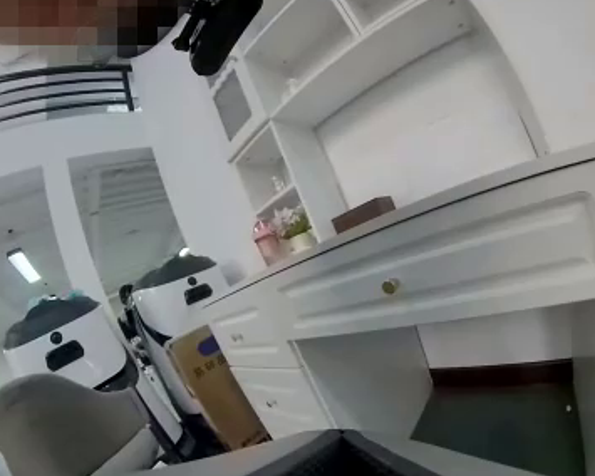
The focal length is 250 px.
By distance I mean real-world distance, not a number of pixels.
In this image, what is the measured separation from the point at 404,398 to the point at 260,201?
38.53 inches

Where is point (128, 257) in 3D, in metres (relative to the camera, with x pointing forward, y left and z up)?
(4.873, 3.456, -0.250)

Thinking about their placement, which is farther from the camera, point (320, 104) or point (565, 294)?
point (320, 104)

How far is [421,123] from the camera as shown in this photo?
79.6 centimetres

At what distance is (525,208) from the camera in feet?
0.678

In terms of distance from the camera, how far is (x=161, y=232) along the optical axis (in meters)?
4.655

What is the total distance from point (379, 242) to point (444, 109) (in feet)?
2.277

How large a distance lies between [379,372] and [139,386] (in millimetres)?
1087

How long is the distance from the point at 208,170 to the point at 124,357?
120.6 cm

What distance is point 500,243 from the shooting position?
229 mm

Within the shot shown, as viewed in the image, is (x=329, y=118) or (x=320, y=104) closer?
(x=320, y=104)

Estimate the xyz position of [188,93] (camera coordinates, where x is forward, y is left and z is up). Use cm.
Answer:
(171.7, 77.1, 102.7)

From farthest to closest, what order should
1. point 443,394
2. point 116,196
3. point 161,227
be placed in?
point 161,227 > point 116,196 > point 443,394

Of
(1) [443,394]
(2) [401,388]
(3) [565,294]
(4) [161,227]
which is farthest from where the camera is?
(4) [161,227]

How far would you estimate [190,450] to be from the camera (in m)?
0.897

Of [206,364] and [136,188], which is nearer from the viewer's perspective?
[206,364]

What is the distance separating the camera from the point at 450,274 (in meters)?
0.274

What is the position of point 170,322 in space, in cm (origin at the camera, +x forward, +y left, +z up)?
(127.2, 69.9, -42.2)

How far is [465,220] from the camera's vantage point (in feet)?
0.832

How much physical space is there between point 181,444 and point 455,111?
1.760m

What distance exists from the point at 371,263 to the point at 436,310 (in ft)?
0.375

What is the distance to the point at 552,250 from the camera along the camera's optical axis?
0.621 ft

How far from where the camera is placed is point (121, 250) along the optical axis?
443.8cm
